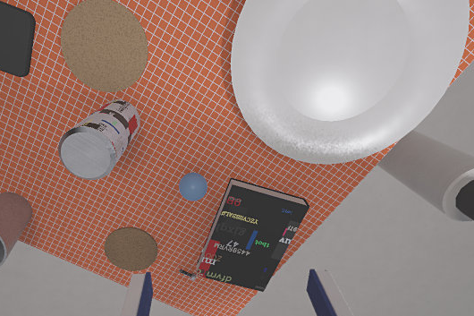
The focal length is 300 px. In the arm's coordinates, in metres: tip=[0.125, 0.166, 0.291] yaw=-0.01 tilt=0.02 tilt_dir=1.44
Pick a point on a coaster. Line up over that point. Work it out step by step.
Coaster: at (104, 45)
Spot straight below the gripper: (208, 115)
Offset right in the picture ≈ -0.122 m
Offset up in the picture ≈ 0.090 m
Picture right, in the arm's axes = (cos(yaw), sin(yaw)) = (cos(-0.01), sin(-0.01)) = (1.000, -0.010)
Picture up, in the arm's axes = (-sin(yaw), cos(yaw)) = (0.010, 1.000)
Move = offset right · picture right + offset up · picture up = -0.122 · (1.000, -0.010) + 0.090 · (0.010, 1.000) = (-0.121, 0.091) m
New position = tip + move = (0.125, 0.166) + (-0.121, 0.091) = (0.004, 0.257) m
Distance to move = √((-0.121)² + 0.091²) = 0.151 m
Lined up to begin with (within 0.02 m)? 0.151 ≥ 0.02, so no
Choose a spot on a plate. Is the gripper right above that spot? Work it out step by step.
Plate: at (347, 51)
Spot straight below the gripper: (208, 115)
Offset right in the picture ≈ 0.166 m
Offset up in the picture ≈ 0.073 m
Picture right, in the arm's axes = (cos(yaw), sin(yaw)) = (cos(-0.01), sin(-0.01)) = (1.000, -0.010)
Picture up, in the arm's axes = (-sin(yaw), cos(yaw)) = (0.010, 1.000)
Move = offset right · picture right + offset up · picture up = 0.166 · (1.000, -0.010) + 0.073 · (0.010, 1.000) = (0.167, 0.071) m
New position = tip + move = (0.125, 0.166) + (0.167, 0.071) = (0.292, 0.237) m
Distance to move = √(0.167² + 0.071²) = 0.181 m
Lined up (within 0.02 m)? 0.181 ≥ 0.02, so no
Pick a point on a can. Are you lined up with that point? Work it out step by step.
Can: at (99, 140)
Spot straight below the gripper: (208, 115)
Offset right in the picture ≈ -0.101 m
Offset up in the picture ≈ 0.014 m, ignoring height (the point only appears below the landing spot because of the viewpoint)
Picture right, in the arm's axes = (cos(yaw), sin(yaw)) = (cos(-0.01), sin(-0.01)) = (1.000, -0.010)
Picture up, in the arm's axes = (-sin(yaw), cos(yaw)) = (0.010, 1.000)
Move = offset right · picture right + offset up · picture up = -0.101 · (1.000, -0.010) + 0.014 · (0.010, 1.000) = (-0.101, 0.015) m
New position = tip + move = (0.125, 0.166) + (-0.101, 0.015) = (0.024, 0.181) m
Distance to move = √((-0.101)² + 0.015²) = 0.102 m
Lined up (within 0.02 m)? 0.102 ≥ 0.02, so no
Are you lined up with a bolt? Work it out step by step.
Bolt: at (188, 274)
Spot straight below the gripper: (208, 115)
Offset right in the picture ≈ -0.039 m
Offset up in the picture ≈ -0.264 m
Picture right, in the arm's axes = (cos(yaw), sin(yaw)) = (cos(-0.01), sin(-0.01)) = (1.000, -0.010)
Picture up, in the arm's axes = (-sin(yaw), cos(yaw)) = (0.010, 1.000)
Move = offset right · picture right + offset up · picture up = -0.039 · (1.000, -0.010) + (-0.264) · (0.010, 1.000) = (-0.042, -0.264) m
New position = tip + move = (0.125, 0.166) + (-0.042, -0.264) = (0.083, -0.098) m
Distance to move = √((-0.042)² + (-0.264)²) = 0.267 m
Lined up (within 0.02 m)? 0.267 ≥ 0.02, so no
